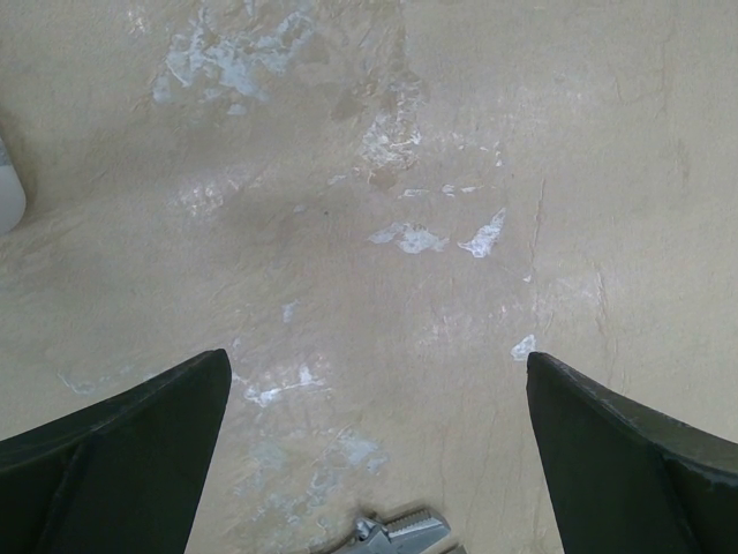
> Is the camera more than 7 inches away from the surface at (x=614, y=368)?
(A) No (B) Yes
(B)
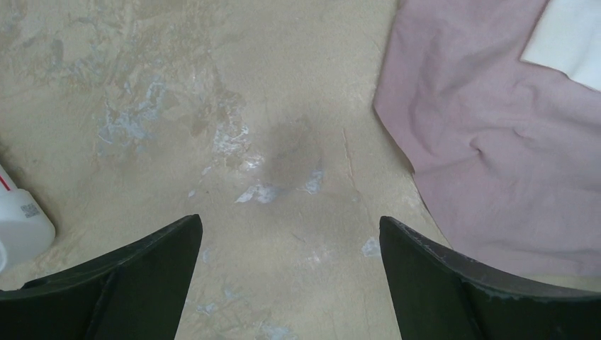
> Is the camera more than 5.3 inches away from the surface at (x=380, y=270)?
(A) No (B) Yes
(B)
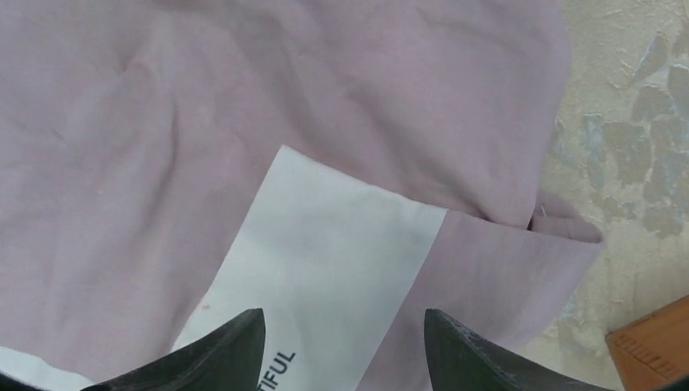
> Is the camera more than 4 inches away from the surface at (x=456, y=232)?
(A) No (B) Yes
(B)
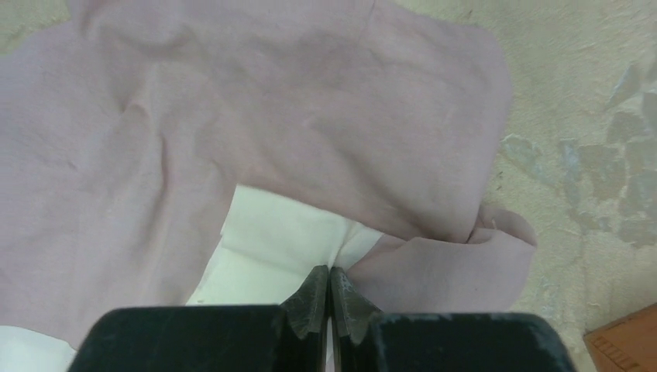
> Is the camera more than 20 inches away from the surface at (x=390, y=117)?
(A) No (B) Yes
(A)
